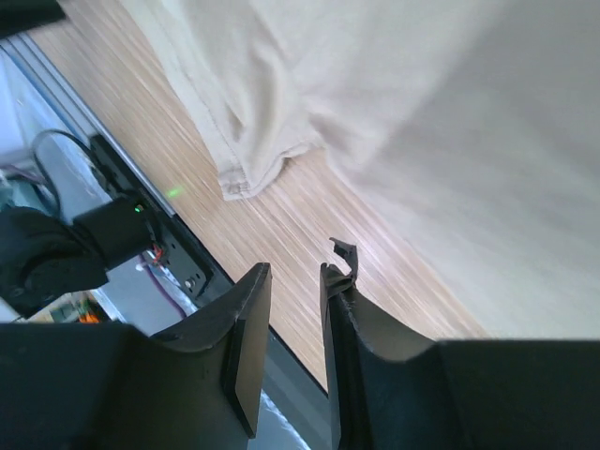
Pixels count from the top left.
The distance separating the cloth @ <453, 112> from the fingertips is 89 mm.
